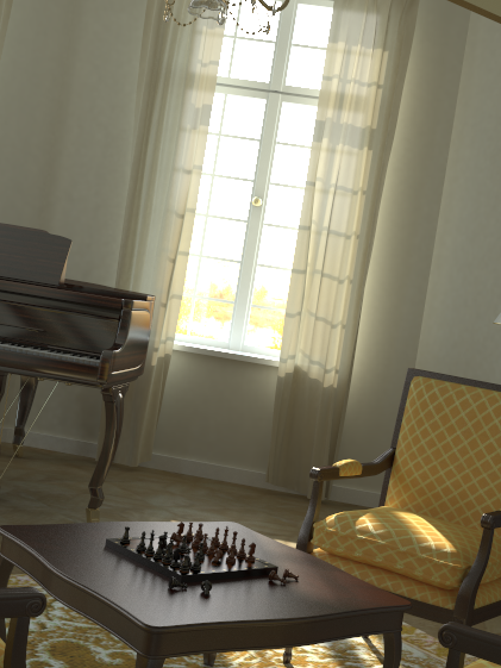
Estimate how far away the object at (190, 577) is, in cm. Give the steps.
Edge pixels: (104, 545), (275, 569)
Physical span ≈ 50.2 cm
Span in the image = √((275 − 104)² + (569 − 545)²) = 173 px
Focal length ≈ 1060 px
Depth = focal length × physical span ÷ span in the image = 1060 × 50.2 ÷ 173 = 307.6 cm
